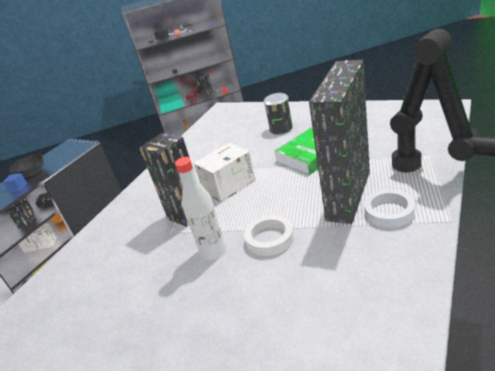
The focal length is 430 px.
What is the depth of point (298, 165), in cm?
112.6
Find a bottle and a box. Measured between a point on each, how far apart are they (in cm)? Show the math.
Bottle: at (200, 213), depth ~ 85.0 cm
Box: at (341, 140), depth ~ 80.8 cm
Offset across the image ~ 30.4 cm
Depth offset = 85.0 - 80.8 = 4.2 cm
Straight-line distance = sqrt(offset across the image**2 + depth offset**2) = sqrt(30.4**2 + 4.2**2) = 30.7 cm
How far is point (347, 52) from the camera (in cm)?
449.6
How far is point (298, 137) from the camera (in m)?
1.210
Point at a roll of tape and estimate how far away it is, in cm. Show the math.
Pixel: (269, 246)
Opposite edges: (245, 240), (293, 230)
Apparent size = sqrt((293 - 245)**2 + (240 - 230)**2) = 49 px
Actual size ~ 10.3 cm
Depth = focal length * actual size / apparent size = 430 * 10.3 / 49 = 90.4 cm
